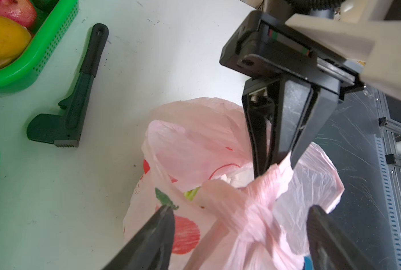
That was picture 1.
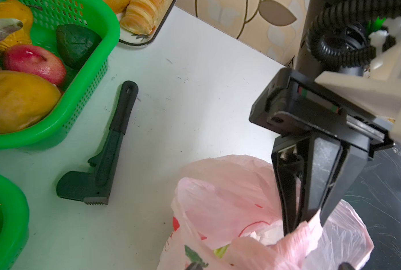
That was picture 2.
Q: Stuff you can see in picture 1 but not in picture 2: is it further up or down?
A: down
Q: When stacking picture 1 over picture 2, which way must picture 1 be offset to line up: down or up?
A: down
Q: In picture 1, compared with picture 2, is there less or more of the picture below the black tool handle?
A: more
